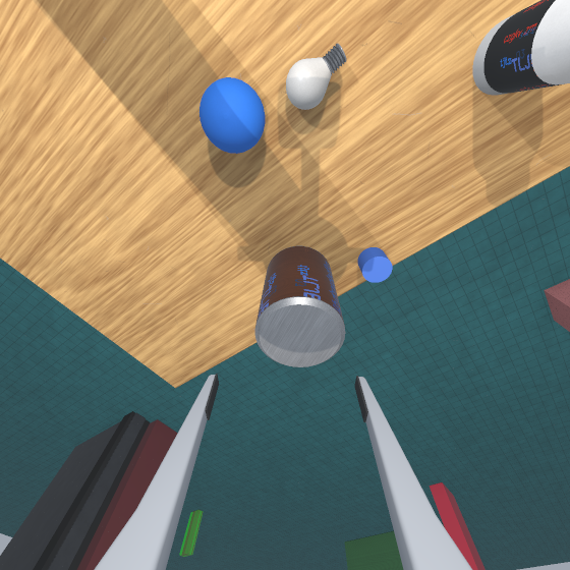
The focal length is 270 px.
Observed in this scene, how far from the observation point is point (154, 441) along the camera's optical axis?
159.4 cm

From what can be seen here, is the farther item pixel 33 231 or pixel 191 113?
pixel 33 231

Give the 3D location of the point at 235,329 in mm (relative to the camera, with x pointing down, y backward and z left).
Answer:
(59, -359, 65)

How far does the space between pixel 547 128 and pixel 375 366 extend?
1304 millimetres

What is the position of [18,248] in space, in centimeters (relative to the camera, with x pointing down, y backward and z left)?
(-4.1, -31.0, 30.5)

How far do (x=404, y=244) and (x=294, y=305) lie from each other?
16.1 centimetres

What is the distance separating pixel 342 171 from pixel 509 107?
0.143 metres

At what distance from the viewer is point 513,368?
1.363 meters

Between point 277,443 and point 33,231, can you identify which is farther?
point 277,443

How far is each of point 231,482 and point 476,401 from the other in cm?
178.5

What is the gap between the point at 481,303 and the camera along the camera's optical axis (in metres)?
1.177

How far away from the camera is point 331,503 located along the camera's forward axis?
7.091 ft

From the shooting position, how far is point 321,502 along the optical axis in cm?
215.9

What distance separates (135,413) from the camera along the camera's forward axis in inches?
64.72

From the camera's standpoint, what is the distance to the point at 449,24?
0.203m

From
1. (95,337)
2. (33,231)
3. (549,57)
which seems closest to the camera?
(549,57)

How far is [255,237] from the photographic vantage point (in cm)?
29.3
